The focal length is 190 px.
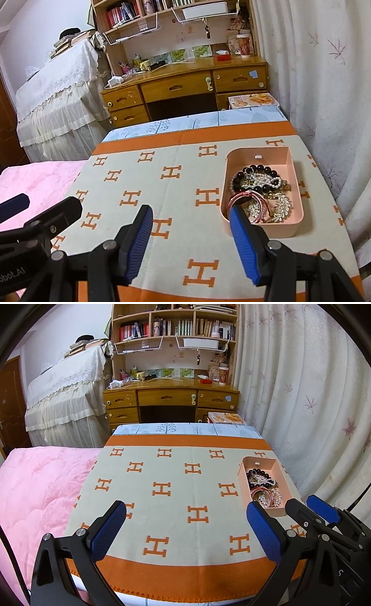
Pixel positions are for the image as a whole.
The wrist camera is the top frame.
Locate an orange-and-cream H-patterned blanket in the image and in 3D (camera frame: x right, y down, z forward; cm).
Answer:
(178, 193), at (-1.5, 8.8, 37.3)

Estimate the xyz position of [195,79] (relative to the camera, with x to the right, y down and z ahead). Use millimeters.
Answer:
(64, -455, 1113)

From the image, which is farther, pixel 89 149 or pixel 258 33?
pixel 89 149

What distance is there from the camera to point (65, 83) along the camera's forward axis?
129.5 cm

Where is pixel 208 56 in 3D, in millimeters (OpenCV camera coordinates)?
(188, -802, 1424)

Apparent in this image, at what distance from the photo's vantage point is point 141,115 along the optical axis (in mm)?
1341

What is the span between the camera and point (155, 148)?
1.760 ft

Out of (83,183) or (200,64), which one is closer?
(83,183)

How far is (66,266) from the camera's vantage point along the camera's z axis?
0.199 ft

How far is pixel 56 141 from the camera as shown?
4.900 feet

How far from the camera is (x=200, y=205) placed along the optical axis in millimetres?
337

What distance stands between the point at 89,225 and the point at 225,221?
0.297 meters

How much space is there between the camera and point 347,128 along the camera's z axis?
12.97 inches

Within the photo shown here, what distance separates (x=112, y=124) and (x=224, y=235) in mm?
1391

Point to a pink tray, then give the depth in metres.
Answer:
(296, 191), 0.258 metres

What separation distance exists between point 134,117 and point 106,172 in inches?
36.66

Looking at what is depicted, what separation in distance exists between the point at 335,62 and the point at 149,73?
49.44 inches

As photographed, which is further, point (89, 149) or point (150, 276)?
point (89, 149)

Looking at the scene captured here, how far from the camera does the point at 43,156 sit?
5.427 feet
